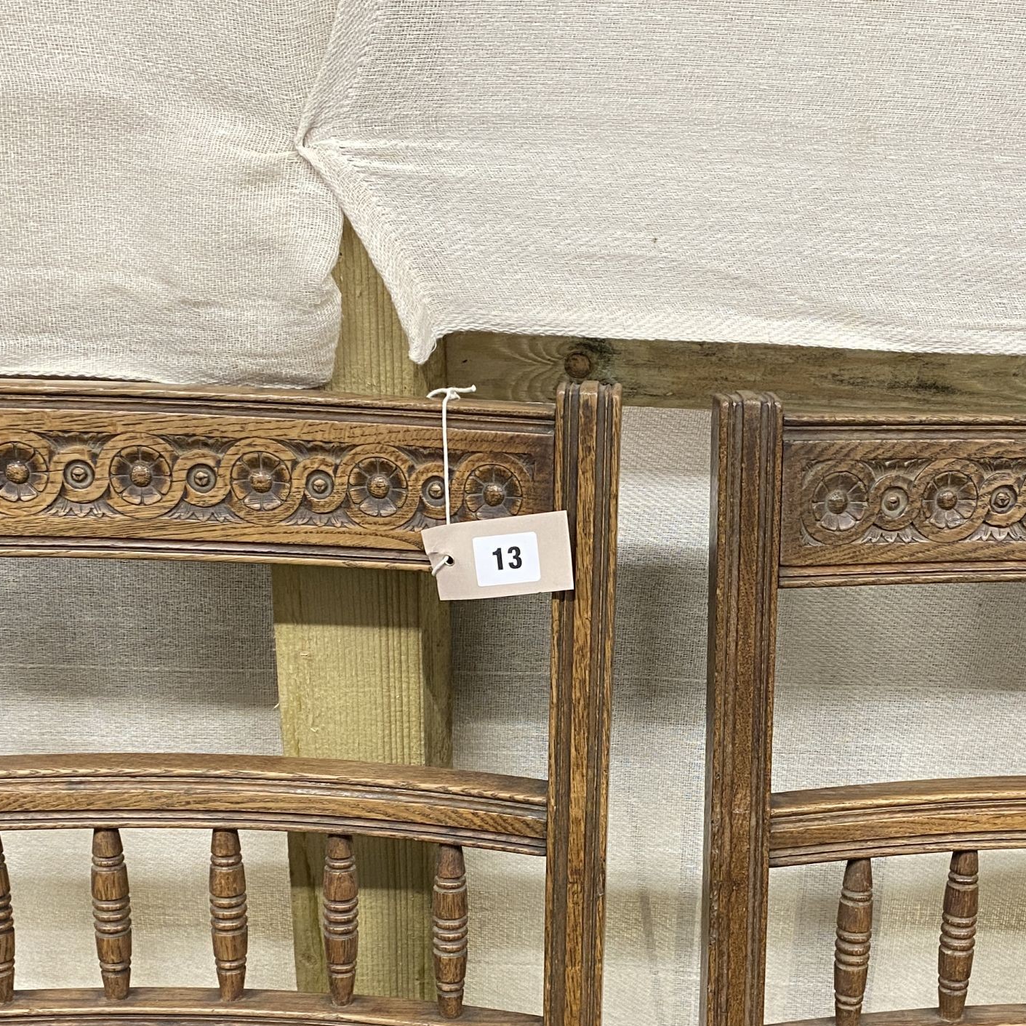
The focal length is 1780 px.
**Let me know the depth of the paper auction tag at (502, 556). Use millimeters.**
Approx. 873 mm

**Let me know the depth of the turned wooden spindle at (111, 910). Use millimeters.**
Approx. 928 mm

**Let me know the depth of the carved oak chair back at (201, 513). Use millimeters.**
Approx. 877 mm

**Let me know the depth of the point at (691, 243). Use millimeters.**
Approx. 927 mm

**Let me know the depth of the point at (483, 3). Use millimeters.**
Approx. 886 mm

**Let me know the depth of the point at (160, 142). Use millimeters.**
Approx. 903 mm

